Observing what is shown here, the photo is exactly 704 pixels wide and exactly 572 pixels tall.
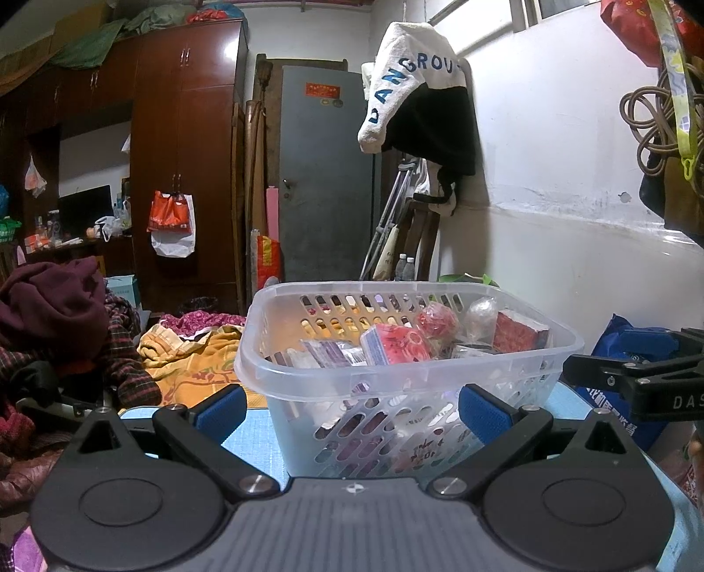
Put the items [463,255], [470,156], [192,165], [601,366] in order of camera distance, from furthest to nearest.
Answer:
[192,165] → [463,255] → [470,156] → [601,366]

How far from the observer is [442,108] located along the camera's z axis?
3.539 ft

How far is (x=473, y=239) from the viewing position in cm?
127.2

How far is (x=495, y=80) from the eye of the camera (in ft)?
3.04

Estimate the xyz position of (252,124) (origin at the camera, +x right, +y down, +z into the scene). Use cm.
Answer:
(-79.0, -149.3, 221.6)

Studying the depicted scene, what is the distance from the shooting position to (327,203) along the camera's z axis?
254.3cm

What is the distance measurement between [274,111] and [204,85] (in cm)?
67.0

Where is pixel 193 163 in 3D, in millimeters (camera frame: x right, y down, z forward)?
(-1082, -1019, 1895)

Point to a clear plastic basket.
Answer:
(335, 379)

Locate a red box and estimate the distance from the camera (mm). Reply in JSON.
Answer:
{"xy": [517, 330], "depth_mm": 295}

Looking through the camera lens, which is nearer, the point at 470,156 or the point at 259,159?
the point at 470,156

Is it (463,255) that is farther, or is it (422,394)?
(463,255)

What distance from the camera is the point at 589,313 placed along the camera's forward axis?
0.71 metres

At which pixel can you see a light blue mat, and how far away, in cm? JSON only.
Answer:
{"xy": [255, 445], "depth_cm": 29.2}

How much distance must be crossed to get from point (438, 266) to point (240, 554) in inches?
64.60

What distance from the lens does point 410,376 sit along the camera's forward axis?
0.19 metres

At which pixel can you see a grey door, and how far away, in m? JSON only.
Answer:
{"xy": [326, 176], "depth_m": 2.460}

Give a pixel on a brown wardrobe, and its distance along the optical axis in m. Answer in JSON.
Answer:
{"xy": [185, 145], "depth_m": 1.833}

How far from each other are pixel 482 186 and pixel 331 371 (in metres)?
1.22

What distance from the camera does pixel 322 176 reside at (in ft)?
8.04

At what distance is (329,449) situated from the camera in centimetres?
22.3

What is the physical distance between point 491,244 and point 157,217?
2038 millimetres
